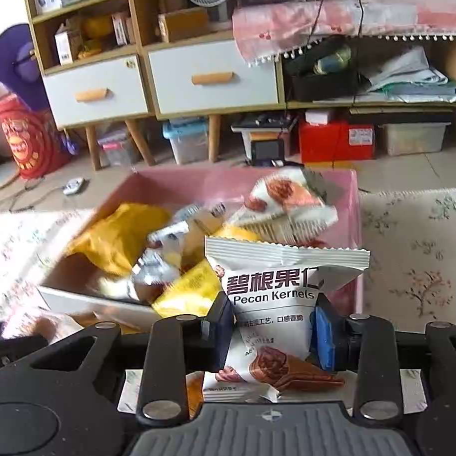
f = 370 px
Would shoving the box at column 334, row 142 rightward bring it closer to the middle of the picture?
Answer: No
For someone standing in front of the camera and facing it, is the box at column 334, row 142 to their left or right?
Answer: Left
